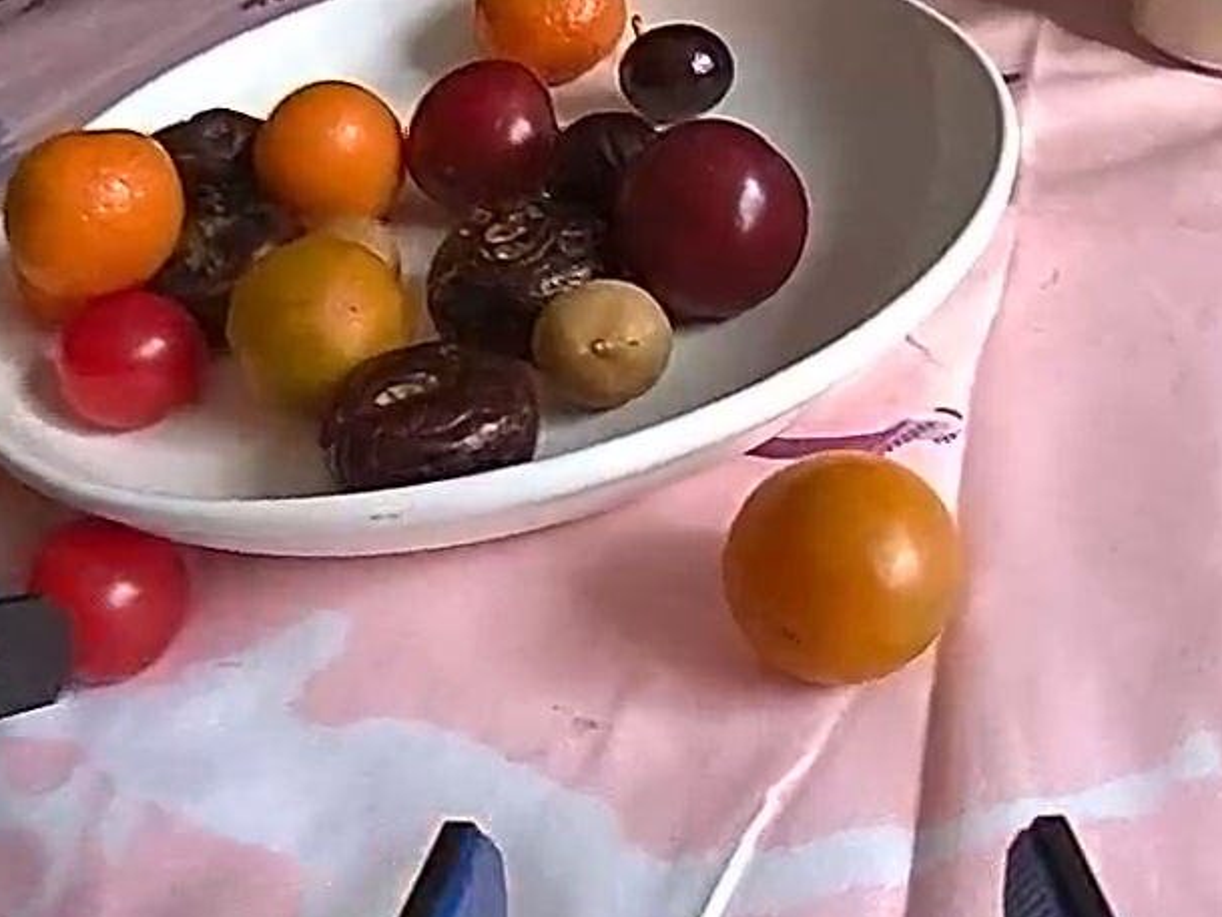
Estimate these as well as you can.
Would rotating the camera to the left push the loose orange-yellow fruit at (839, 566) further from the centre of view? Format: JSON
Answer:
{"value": "yes"}
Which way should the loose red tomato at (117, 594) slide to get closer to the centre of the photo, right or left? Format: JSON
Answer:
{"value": "right"}
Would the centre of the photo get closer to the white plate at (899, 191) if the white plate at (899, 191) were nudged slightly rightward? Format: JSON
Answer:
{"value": "no"}
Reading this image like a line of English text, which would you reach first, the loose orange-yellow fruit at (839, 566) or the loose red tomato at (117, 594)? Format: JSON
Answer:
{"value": "the loose red tomato"}
